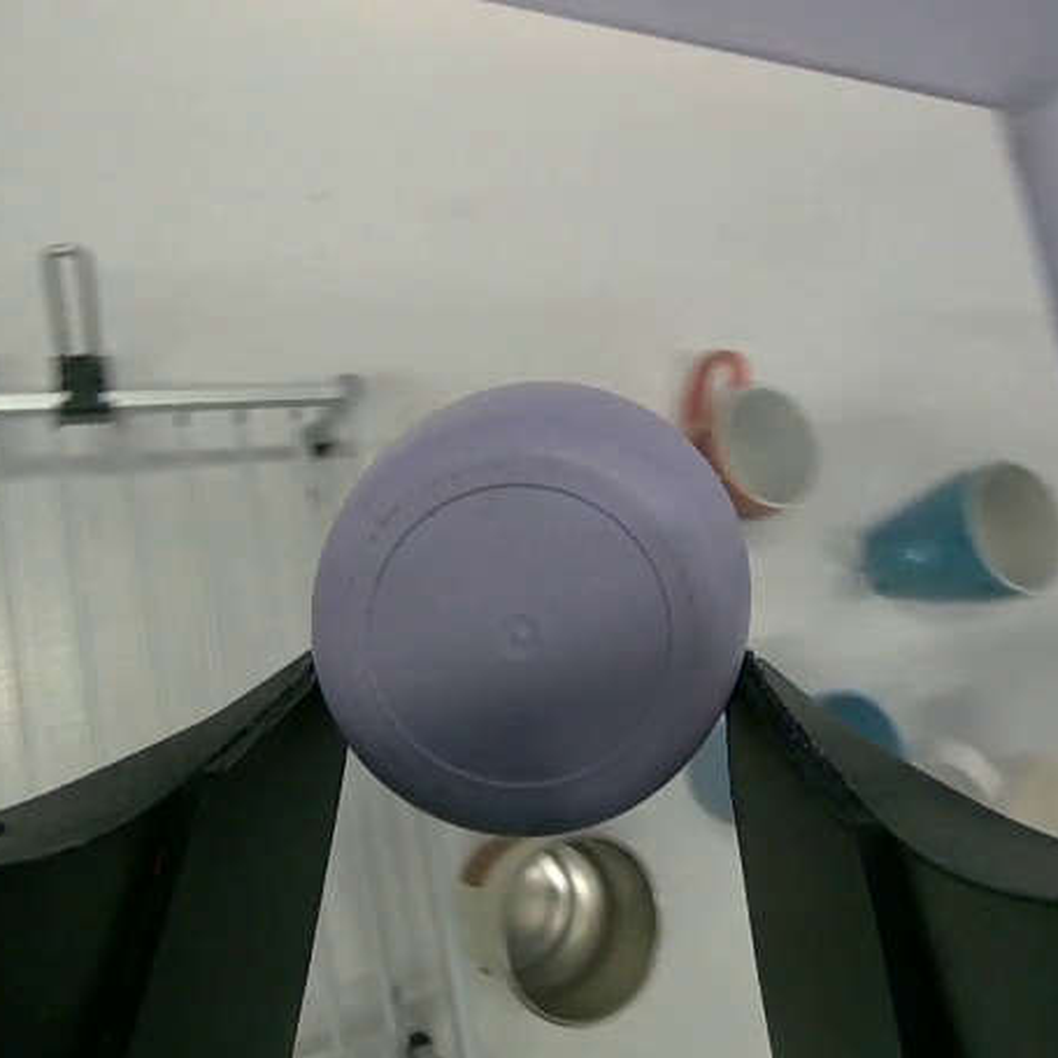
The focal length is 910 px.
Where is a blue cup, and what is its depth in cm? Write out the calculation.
Location: (996, 547)
Opposite edges: (955, 477), (969, 602)
Apparent span = sqrt((969 - 955)^2 + (602 - 477)^2) = 126 px
Real span: about 7.5 cm
Depth = focal length * real span / apparent span = 910 * 7.5 / 126 = 54.2 cm
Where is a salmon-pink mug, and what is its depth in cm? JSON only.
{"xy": [749, 429], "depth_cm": 50.5}
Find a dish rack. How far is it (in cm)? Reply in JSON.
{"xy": [77, 563], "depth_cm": 39.8}
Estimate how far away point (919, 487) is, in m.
0.64
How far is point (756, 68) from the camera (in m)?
0.66
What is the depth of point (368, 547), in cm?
11.1
